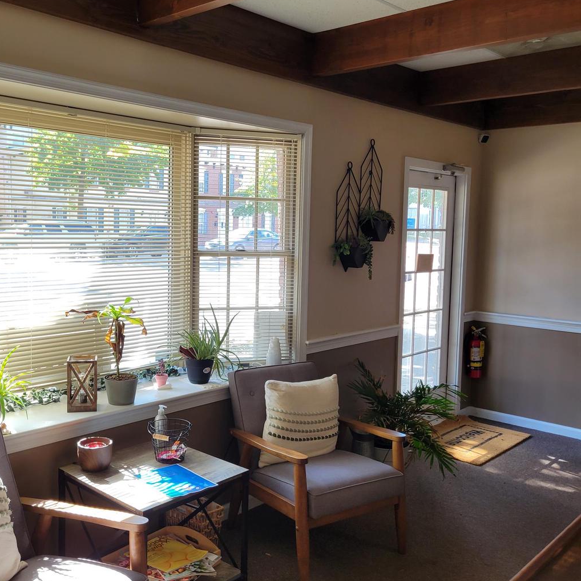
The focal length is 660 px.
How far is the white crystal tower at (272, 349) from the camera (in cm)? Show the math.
Edges: (274, 336), (274, 365)
Actual size ≈ 16.7 cm
Size in pixels = 365 − 336 = 29 px
Depth = focal length × actual size / size in pixels = 660 × 16.7 / 29 = 380.1 cm
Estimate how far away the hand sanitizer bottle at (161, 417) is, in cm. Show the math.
Edges: (161, 404), (161, 434)
Actual size ≈ 13.4 cm
Size in pixels = 434 − 404 = 30 px
Depth = focal length × actual size / size in pixels = 660 × 13.4 / 30 = 294.8 cm
